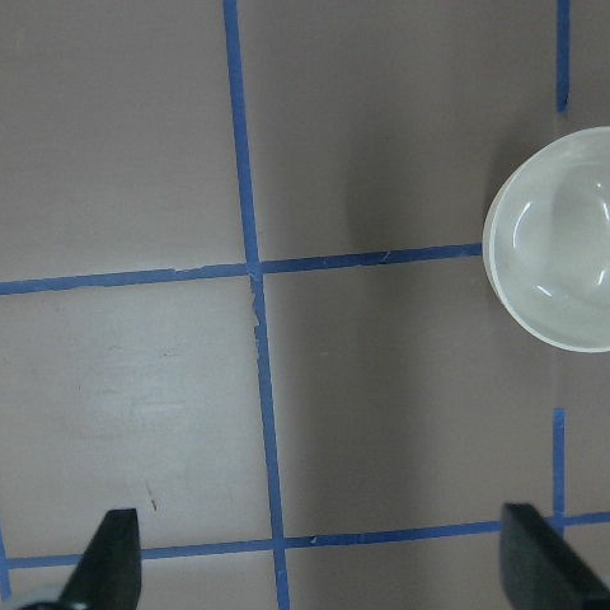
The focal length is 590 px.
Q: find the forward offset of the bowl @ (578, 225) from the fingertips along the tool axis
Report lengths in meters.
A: 0.310 meters.
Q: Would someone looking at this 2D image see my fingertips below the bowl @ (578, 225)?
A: Yes.
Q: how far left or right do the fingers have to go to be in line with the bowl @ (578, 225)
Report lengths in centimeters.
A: Right: 22.5 centimeters.
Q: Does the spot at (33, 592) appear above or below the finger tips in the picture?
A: Below.
